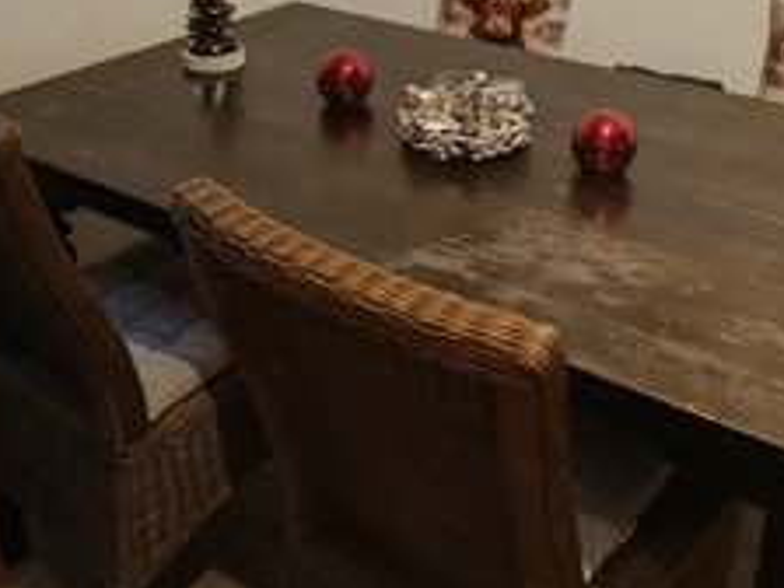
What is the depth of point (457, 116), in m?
1.633
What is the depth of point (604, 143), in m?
1.482
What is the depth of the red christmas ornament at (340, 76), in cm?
177.2
